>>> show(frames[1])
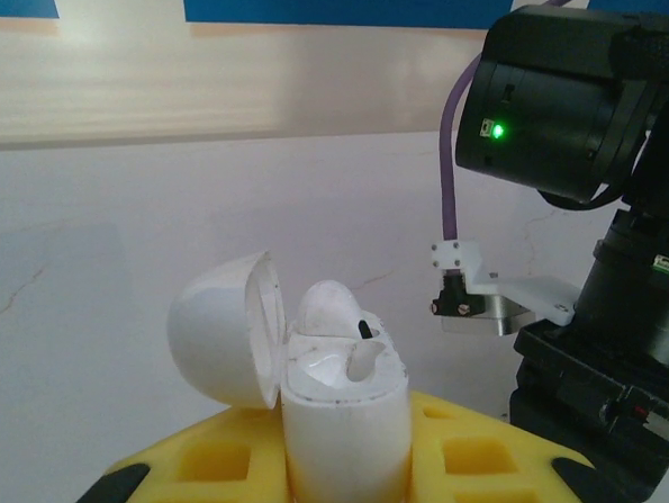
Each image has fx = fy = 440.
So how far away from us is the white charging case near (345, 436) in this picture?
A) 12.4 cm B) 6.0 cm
B
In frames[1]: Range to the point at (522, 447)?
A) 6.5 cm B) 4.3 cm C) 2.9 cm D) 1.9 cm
A
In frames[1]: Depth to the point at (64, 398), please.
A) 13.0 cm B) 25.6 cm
B
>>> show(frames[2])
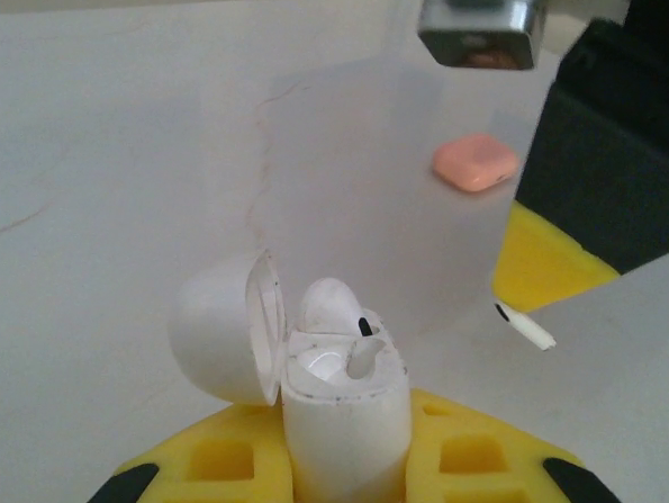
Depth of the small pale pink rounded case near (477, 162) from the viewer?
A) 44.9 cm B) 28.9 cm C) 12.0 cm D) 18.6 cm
B
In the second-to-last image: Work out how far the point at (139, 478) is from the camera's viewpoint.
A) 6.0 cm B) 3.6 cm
A
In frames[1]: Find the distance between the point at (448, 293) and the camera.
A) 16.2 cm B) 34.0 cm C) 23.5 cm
C
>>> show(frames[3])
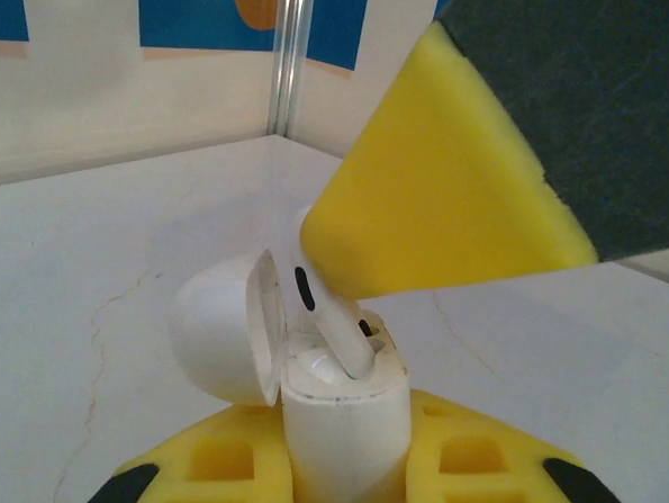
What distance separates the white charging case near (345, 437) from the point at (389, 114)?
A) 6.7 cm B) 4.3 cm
B
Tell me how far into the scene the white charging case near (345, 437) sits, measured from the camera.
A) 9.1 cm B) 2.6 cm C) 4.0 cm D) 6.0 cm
D
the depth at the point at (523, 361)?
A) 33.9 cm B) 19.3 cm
A
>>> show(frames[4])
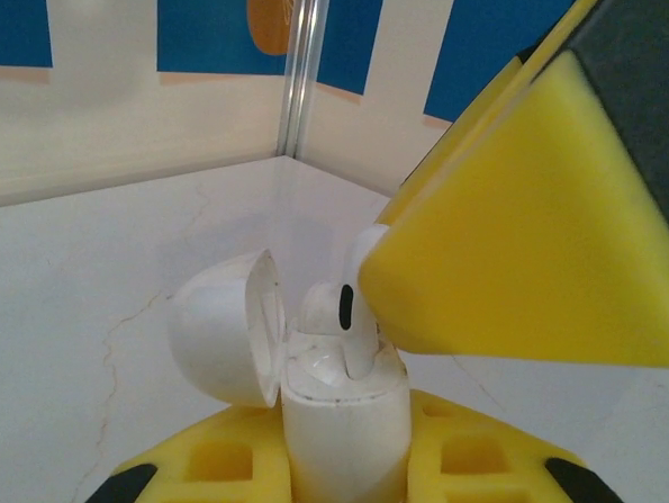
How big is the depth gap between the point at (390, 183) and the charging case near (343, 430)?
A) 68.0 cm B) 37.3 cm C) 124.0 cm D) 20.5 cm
A
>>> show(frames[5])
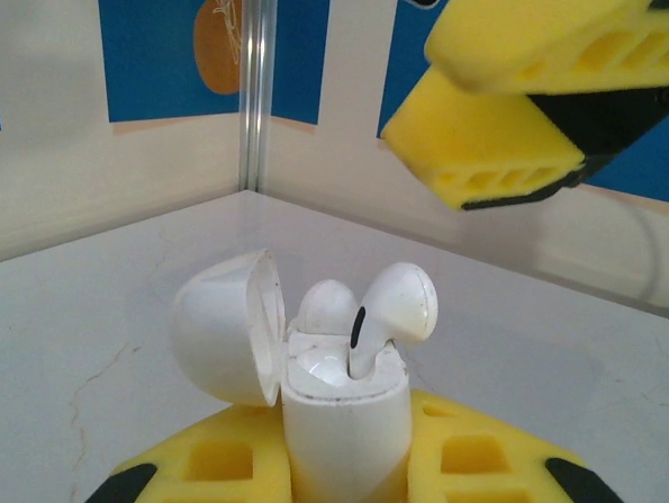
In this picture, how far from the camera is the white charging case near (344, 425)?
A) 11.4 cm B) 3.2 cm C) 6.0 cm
C
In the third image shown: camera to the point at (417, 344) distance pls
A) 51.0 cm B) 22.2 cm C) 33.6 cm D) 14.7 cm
C
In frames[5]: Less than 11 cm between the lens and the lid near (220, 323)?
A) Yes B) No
A
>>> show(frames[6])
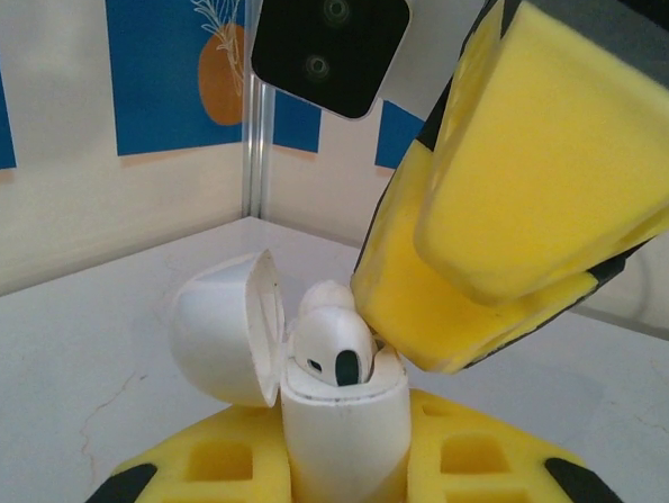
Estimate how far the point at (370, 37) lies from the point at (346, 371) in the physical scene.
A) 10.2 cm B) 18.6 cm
A
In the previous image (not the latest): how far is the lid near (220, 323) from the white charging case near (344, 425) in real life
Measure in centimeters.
2.2 cm.
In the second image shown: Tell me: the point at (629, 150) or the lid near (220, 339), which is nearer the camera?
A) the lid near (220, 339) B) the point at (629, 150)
A
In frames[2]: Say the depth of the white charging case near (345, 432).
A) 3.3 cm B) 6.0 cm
B
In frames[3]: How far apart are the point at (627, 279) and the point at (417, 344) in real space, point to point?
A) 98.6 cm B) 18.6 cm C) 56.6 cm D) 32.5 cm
D
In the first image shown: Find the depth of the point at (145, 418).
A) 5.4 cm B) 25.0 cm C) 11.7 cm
B
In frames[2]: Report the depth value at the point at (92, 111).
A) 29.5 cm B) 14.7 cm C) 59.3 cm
A
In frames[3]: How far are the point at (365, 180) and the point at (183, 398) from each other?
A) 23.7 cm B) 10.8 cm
A
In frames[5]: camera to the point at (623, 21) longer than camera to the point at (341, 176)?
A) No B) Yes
A
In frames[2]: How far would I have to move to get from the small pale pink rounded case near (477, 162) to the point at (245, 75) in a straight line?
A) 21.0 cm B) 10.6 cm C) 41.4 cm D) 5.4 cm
A
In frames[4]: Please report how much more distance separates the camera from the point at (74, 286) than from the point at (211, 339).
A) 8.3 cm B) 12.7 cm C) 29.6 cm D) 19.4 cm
C
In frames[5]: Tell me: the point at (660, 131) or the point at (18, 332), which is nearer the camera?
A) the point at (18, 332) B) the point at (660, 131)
A
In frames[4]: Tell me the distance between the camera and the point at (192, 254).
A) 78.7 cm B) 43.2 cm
B
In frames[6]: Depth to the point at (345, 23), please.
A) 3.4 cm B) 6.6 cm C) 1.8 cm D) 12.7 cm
D
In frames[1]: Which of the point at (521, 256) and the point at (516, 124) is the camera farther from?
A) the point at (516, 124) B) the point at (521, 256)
B
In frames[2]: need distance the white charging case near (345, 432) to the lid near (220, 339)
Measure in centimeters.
2.1 cm.
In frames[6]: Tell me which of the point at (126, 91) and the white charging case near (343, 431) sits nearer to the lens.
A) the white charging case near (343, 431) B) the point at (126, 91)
A
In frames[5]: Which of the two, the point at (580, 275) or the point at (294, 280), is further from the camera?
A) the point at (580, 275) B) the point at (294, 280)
A
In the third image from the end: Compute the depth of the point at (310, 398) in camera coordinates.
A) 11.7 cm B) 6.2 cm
B
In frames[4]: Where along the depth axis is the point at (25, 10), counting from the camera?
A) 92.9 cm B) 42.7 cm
B
